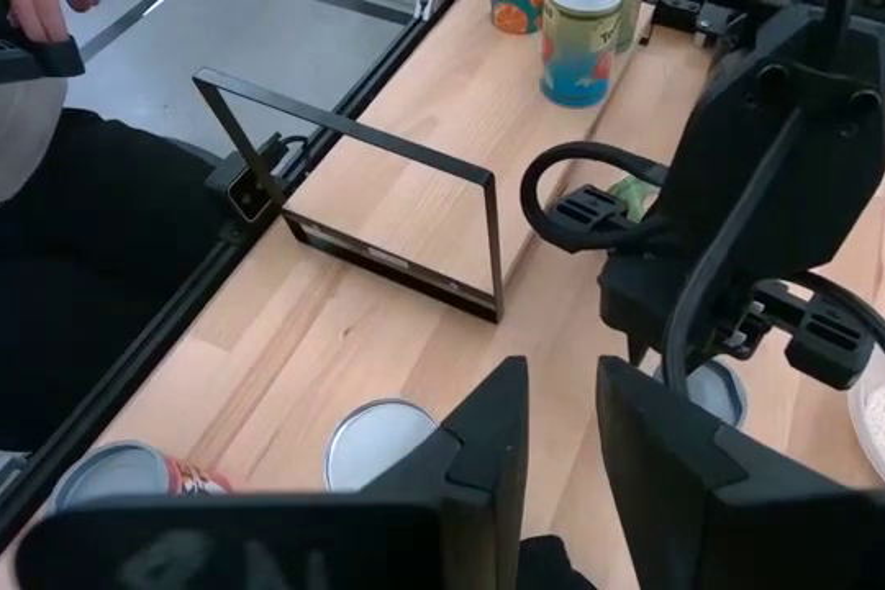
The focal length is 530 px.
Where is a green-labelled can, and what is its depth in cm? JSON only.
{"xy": [567, 64], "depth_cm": 46.0}
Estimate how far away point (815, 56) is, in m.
0.147
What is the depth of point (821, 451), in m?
0.388
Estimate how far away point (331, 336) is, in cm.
42.9
